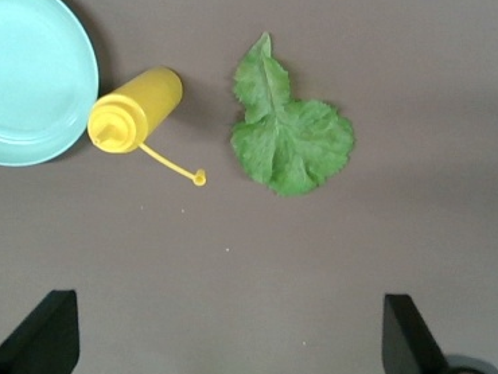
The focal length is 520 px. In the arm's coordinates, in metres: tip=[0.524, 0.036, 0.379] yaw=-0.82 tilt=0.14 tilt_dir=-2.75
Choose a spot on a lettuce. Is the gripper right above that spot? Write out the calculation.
Lettuce: at (287, 129)
Spot straight below the gripper: (273, 86)
Error right in the picture ≈ 0.014 m
Error up in the picture ≈ -0.047 m
Picture right, in the arm's axes = (cos(yaw), sin(yaw)) = (cos(-0.82), sin(-0.82)) = (0.682, -0.731)
Picture up, in the arm's axes = (-sin(yaw), cos(yaw)) = (0.731, 0.682)
Move = error right × picture right + error up × picture up = 0.014 × (0.682, -0.731) + (-0.047) × (0.731, 0.682) = (-0.025, -0.042) m
New position = tip + move = (0.524, 0.036) + (-0.025, -0.042) = (0.499, -0.006) m
Distance to move = √((-0.025)² + (-0.042)²) = 0.049 m
Lined up (within 0.02 m)? 0.049 ≥ 0.02, so no
